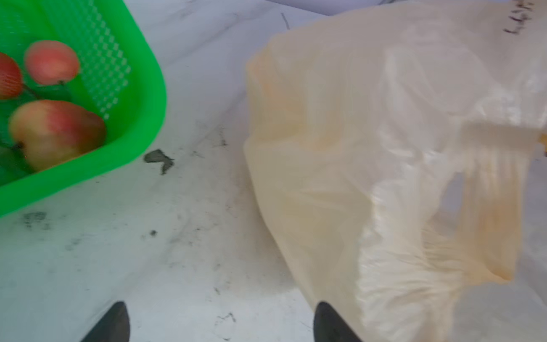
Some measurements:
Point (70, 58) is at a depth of 9.0 in.
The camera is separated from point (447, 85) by 7.6 in.
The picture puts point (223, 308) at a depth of 11.1 in.
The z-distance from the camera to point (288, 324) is 12.6 in.
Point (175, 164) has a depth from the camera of 11.8 in.
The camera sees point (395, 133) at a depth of 7.3 in.
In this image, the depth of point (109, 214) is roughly 9.5 in.
